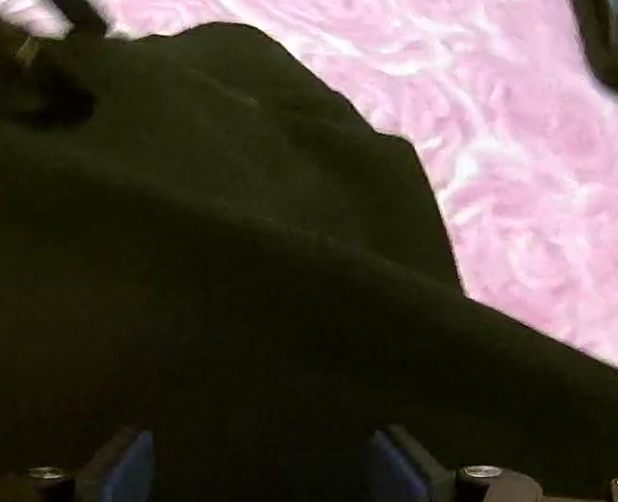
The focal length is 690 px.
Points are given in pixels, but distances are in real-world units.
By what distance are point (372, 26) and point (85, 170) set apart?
0.993ft

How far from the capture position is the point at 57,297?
0.693ft

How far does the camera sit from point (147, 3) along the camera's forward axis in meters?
0.423

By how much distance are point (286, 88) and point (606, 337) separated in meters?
0.221

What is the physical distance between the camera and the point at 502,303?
349mm

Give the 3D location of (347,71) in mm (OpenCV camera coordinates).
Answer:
(26, -115, 433)

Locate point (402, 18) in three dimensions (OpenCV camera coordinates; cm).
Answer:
(7.2, -17.5, 49.6)

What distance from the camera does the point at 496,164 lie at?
419 mm

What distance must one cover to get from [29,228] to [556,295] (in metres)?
0.277

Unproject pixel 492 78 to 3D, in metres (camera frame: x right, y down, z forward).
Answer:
(0.137, -0.127, 0.483)

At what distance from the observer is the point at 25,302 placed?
0.681ft

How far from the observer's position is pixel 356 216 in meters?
0.288

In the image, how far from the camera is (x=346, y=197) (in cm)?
29.2

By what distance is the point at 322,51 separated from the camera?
17.24 inches

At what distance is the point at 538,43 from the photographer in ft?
1.779
